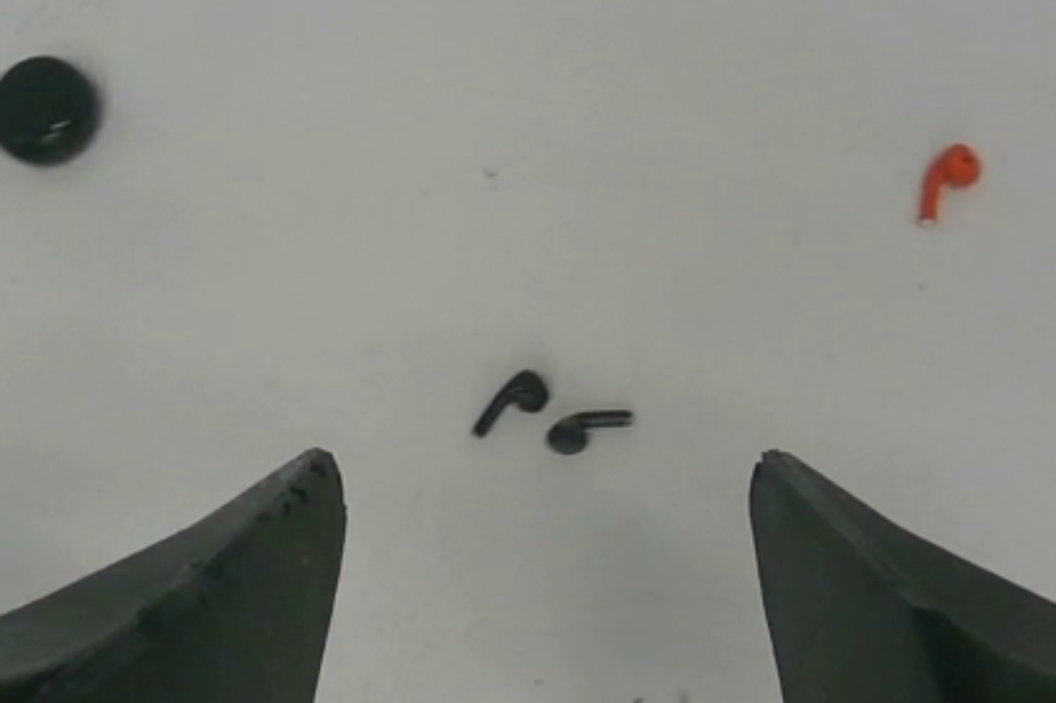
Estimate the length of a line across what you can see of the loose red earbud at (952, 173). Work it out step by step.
Real size ≈ 2.8 cm
Endpoints: (917, 208), (974, 152)
Apparent size = sqrt((974 - 917)^2 + (208 - 152)^2) = 80 px
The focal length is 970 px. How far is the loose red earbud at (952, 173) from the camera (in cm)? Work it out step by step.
Distance from the camera = focal length * real size / apparent size = 970 * 2.8 / 80 = 34.0 cm
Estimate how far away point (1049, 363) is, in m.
0.337
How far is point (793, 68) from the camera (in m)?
0.380
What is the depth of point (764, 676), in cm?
32.9
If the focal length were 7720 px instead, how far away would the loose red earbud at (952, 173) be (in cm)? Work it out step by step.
Distance from the camera = focal length * real size / apparent size = 7720 * 2.8 / 80 = 270.2 cm
